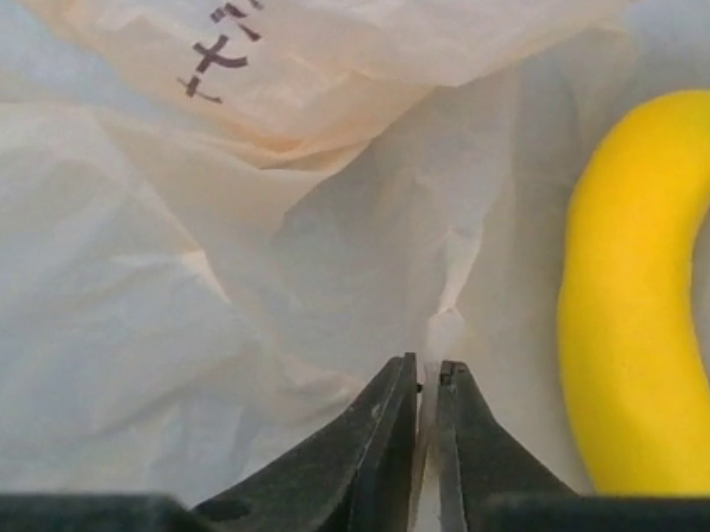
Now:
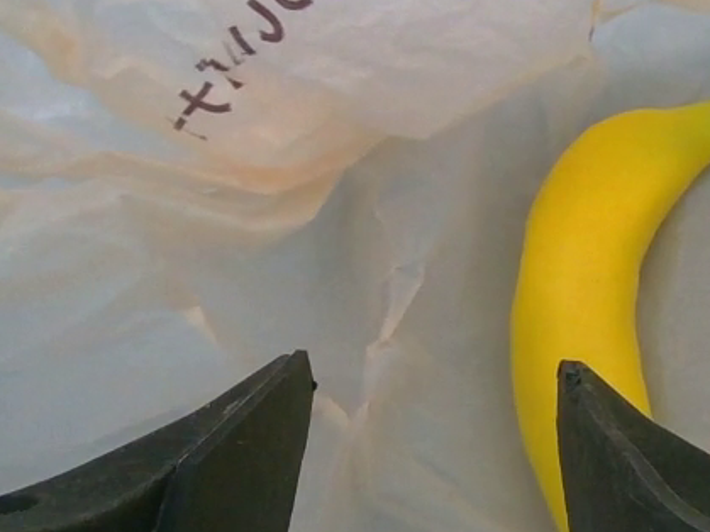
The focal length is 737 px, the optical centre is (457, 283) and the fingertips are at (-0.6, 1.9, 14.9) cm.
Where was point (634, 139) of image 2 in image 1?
[678, 122]
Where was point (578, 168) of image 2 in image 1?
[621, 154]
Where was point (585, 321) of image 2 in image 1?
[639, 309]
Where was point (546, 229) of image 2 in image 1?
[590, 217]
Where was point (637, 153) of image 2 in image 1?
[683, 136]
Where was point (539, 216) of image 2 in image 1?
[581, 204]
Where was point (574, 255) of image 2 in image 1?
[623, 243]
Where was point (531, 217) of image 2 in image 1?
[572, 205]
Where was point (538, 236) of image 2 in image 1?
[582, 224]
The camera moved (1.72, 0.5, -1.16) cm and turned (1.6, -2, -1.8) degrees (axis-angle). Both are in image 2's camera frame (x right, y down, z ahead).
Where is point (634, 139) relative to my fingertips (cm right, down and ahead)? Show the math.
Match in image 1: (678, 122)
Lens distortion: small
Without the rotation = (678, 122) rotated by (-1.6, 2, 1.8) degrees = (710, 149)
Parallax in x = 710 - 634 = 76 px
Pixels from centre = 710 - 457 = 253 px
Depth = (focal length · move right - pixels from centre · move ahead) / parallax = (737 · 1.72 - 253 · (-1.16)) / 76 = (1267.64 - (-293.48)) / 76 = 1561.12 / 76 = 20.5 cm
Right of the camera = (x - centre x) · depth / focal length = (634 - 457) · 20.5 / 737 = 4.9 cm
Down from the camera = (y - centre y) · depth / focal length = (139 - 283) · 20.5 / 737 = -4.0 cm
Offset = (right, down, depth) - fingertips = (4.9, -4.0, 20.5) - (-0.6, 1.9, 14.9) = (5.5, -5.9, 5.6) cm
Would closing now pinch that exact spot? no
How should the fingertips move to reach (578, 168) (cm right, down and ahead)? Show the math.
Match in image 1: (621, 154)
Lens distortion: small
Without the rotation = (621, 154) rotated by (-1.6, 2, 1.8) degrees = (651, 180)
Parallax in x = 651 - 578 = 73 px
Pixels from centre = 651 - 457 = 194 px
Depth = (focal length · move right - pixels from centre · move ahead) / parallax = (737 · 1.72 - 194 · (-1.16)) / 73 = (1267.64 - (-225.04)) / 73 = 1492.68 / 73 = 20.4 cm
Right of the camera = (x - centre x) · depth / focal length = (578 - 457) · 20.4 / 737 = 3.3 cm
Down from the camera = (y - centre y) · depth / focal length = (168 - 283) · 20.4 / 737 = -3.2 cm
Offset = (right, down, depth) - fingertips = (3.3, -3.2, 20.4) - (-0.6, 1.9, 14.9) = (3.9, -5.1, 5.5) cm
Would closing now pinch that exact spot? no
